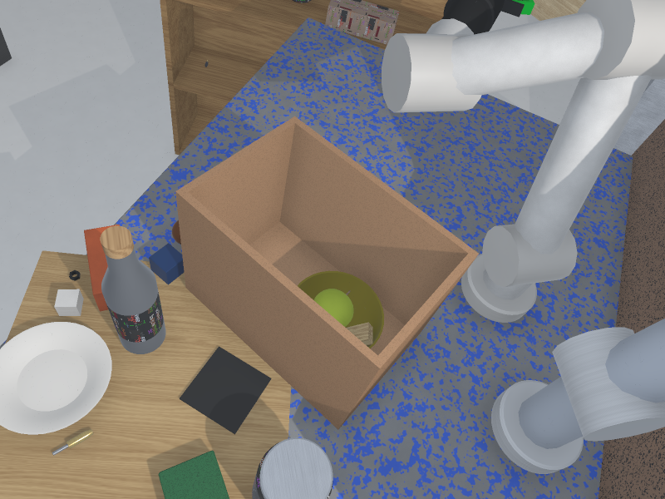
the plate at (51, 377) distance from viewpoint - 66 cm
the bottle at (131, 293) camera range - 58 cm
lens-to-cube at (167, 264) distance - 74 cm
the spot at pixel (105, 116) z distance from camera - 201 cm
